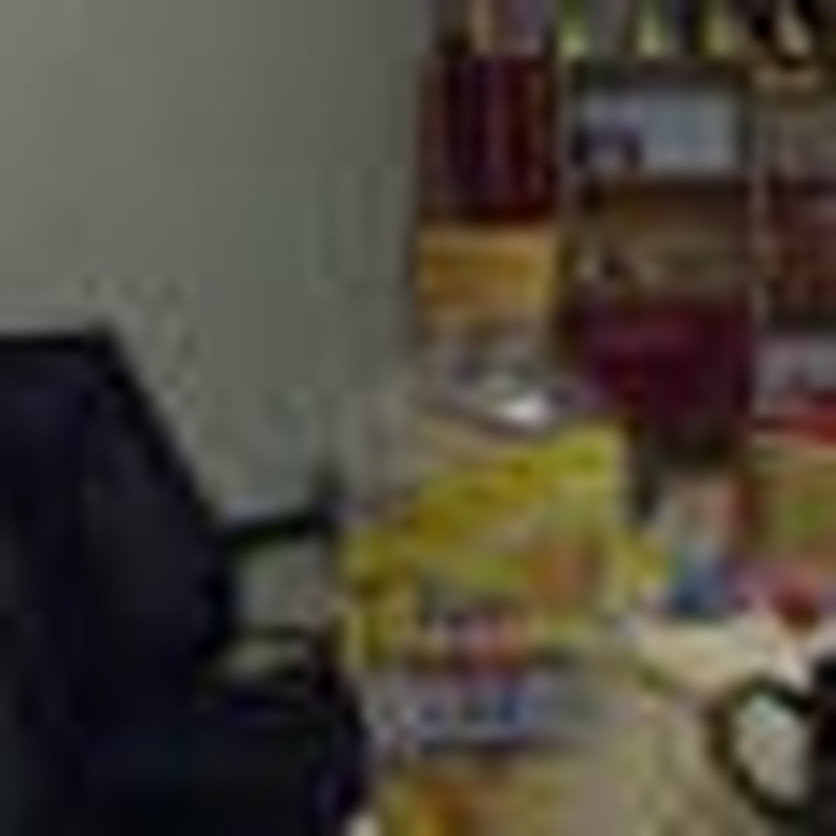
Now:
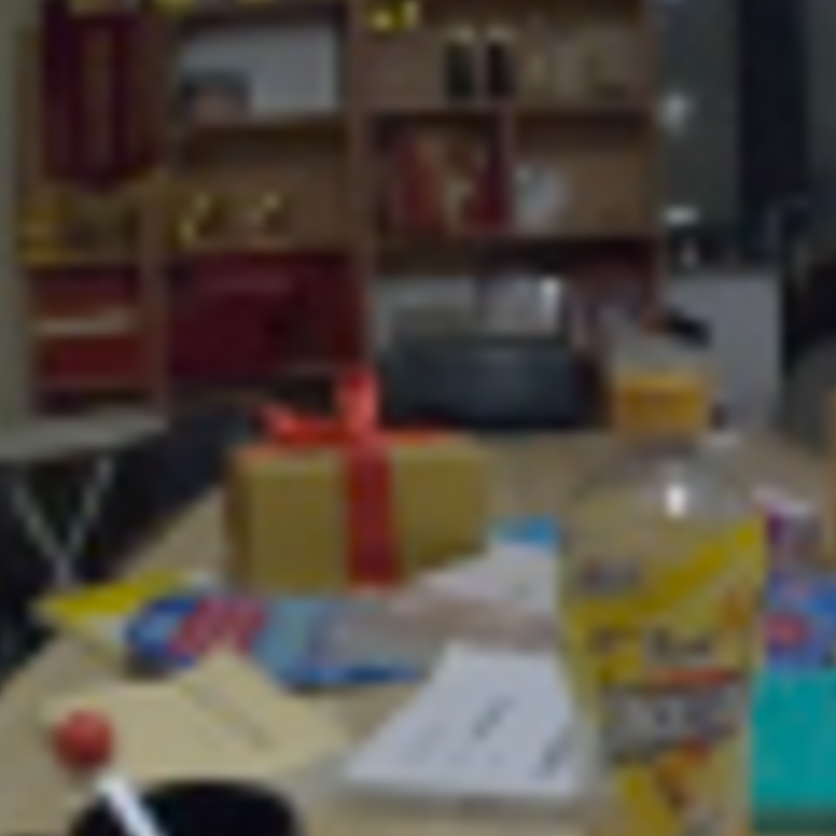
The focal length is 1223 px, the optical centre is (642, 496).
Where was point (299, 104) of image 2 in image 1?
[696, 161]
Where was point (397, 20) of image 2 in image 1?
[793, 86]
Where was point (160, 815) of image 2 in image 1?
out of view
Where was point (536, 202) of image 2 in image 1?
out of view
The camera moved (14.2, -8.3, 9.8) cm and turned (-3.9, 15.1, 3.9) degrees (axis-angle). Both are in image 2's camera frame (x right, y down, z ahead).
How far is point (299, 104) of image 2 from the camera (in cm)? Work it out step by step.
Match in image 1: (696, 161)
Lens distortion: too large to triangulate
Depth ≈ 324.3 cm
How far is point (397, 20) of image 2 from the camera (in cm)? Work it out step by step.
Match in image 1: (793, 86)
Lens distortion: too large to triangulate
Depth ≈ 318.0 cm
